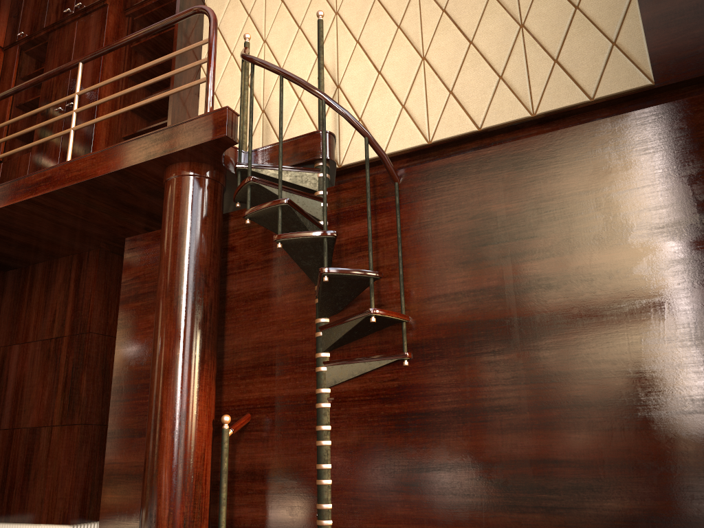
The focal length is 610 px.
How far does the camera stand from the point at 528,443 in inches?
93.4

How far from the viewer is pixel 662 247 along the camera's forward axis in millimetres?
2330

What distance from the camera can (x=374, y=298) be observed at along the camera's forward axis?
2854 mm

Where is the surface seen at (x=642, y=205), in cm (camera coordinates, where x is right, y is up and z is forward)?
(115, 23, 240)

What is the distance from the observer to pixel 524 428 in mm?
2394

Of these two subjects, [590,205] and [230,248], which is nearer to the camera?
[590,205]

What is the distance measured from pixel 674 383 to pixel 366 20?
117 inches

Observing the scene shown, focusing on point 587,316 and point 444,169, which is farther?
point 444,169

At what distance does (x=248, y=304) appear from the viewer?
3195 mm

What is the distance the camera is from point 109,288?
14.4ft

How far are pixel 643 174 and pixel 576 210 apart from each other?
0.29 meters

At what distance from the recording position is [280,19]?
4.45m

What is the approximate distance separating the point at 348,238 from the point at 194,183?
0.85 m

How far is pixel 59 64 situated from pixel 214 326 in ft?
10.3

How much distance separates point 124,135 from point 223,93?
0.81 meters

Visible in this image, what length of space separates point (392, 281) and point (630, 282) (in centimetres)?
101

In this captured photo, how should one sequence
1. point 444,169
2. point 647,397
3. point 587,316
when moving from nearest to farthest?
1. point 647,397
2. point 587,316
3. point 444,169

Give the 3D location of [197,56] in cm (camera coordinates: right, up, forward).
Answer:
(-120, 161, 473)

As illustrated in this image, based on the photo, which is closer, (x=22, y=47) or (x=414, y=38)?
(x=414, y=38)

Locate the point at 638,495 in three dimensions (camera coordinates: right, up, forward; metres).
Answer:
(1.01, -0.82, 2.16)

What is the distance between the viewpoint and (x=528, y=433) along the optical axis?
238 centimetres

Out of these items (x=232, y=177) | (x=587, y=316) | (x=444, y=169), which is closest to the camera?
(x=587, y=316)

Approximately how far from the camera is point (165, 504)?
104 inches
